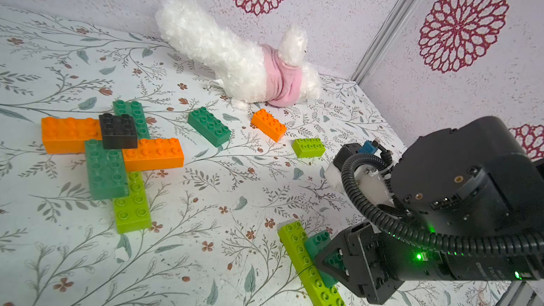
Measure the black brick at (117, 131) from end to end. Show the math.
True size ≈ 3.7 cm
Opposite edges: (117, 115), (119, 149)
Size in pixels = √((119 - 117)² + (149 - 115)²) = 34 px
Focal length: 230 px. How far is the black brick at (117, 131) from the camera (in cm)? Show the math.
Distance from the camera = focal length × true size / size in pixels = 230 × 3.7 / 34 = 25.0 cm
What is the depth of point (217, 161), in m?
0.37
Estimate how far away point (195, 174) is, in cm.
34.2
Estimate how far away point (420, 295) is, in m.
0.40
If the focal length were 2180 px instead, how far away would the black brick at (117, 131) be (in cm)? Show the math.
Distance from the camera = focal length × true size / size in pixels = 2180 × 3.7 / 34 = 237.2 cm
